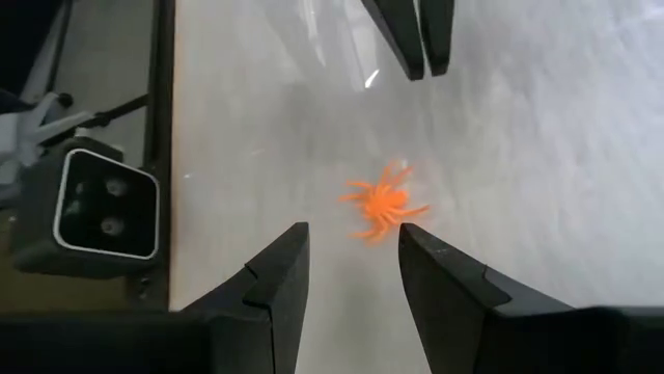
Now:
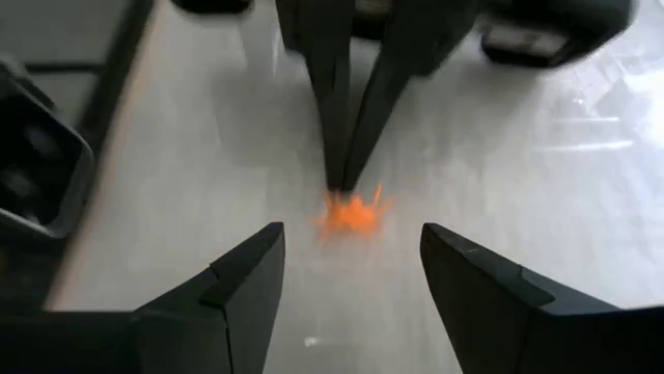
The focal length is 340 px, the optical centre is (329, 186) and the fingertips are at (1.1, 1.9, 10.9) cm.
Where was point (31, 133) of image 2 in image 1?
[112, 185]
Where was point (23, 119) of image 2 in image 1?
[100, 175]
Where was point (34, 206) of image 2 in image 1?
[131, 242]
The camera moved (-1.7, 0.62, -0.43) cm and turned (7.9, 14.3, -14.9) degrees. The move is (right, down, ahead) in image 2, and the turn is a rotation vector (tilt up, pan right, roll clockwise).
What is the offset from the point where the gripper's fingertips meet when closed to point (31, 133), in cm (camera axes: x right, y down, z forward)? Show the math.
Match in image 1: (112, 185)
Lens distortion: small
With the camera's turn undone = (112, 185) rotated by (-7.9, -14.3, 14.9) degrees = (-28, 156)
Parallax in x = -28 - 31 = -59 px
Pixels from centre = -28 - 329 = -357 px
Depth = (focal length * move right - pixels from centre * move ahead) / parallax = (340 * (-1.7) - (-357) * (-0.43)) / (-59) = (-578 - 153.51) / (-59) = -731.51 / (-59) = 12.4 cm
Right of the camera = (x - centre x) * depth / focal length = (31 - 329) * 12.4 / 340 = -10.9 cm
Down from the camera = (y - centre y) * depth / focal length = (133 - 186) * 12.4 / 340 = -1.9 cm
Offset = (right, down, depth) - fingertips = (-10.9, -1.9, 12.4) - (1.1, 1.9, 10.9) = (-12.0, -3.8, 1.5) cm
Between the fingers? no
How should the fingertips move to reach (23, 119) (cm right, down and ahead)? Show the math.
Match in image 1: (100, 175)
Lens distortion: small
With the camera's turn undone = (100, 175) rotated by (-7.9, -14.3, 14.9) degrees = (-41, 140)
Parallax in x = -41 - 23 = -64 px
Pixels from centre = -41 - 329 = -370 px
Depth = (focal length * move right - pixels from centre * move ahead) / parallax = (340 * (-1.7) - (-370) * (-0.43)) / (-64) = (-578 - 159.1) / (-64) = -737.1 / (-64) = 11.5 cm
Right of the camera: about -10.5 cm
Down from the camera: about -2.3 cm
Offset = (right, down, depth) - fingertips = (-10.5, -2.3, 11.5) - (1.1, 1.9, 10.9) = (-11.6, -4.2, 0.6) cm
Between the fingers? no
